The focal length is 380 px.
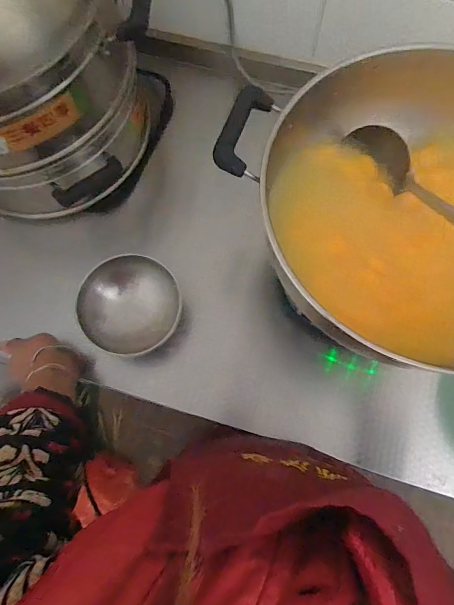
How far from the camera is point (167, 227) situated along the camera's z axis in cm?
80.5

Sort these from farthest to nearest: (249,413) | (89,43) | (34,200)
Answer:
1. (249,413)
2. (34,200)
3. (89,43)

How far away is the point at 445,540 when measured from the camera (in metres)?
1.199

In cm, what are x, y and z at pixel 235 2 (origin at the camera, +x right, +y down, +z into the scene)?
(1.3, -44.7, 56.1)

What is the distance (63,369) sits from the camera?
0.505 meters

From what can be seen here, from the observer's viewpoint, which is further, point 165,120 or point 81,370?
point 165,120

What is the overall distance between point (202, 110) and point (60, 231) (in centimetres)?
35.9

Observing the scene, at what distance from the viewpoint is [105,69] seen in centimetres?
47.4

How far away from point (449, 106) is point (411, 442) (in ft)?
1.877

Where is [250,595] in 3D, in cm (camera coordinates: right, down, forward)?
(1.2, 15.2, 19.5)

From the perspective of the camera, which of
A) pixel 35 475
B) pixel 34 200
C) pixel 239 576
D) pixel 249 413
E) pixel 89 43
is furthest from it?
pixel 249 413

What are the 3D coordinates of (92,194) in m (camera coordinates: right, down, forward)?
(-0.212, -0.170, 0.595)

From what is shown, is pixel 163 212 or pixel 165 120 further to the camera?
pixel 163 212

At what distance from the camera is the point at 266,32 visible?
0.593 metres

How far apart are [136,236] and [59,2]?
1.234 ft

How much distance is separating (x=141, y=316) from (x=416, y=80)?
1.518 ft

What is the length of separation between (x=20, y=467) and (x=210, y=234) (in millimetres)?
689

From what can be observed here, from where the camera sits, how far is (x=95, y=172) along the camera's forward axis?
0.543 metres

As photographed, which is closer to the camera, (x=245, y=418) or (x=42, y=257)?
(x=42, y=257)

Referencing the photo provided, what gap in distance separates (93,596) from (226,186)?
0.824 meters

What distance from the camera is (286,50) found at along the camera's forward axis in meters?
0.612

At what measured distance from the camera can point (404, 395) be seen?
28.91 inches

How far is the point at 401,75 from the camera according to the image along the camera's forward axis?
1.510 ft
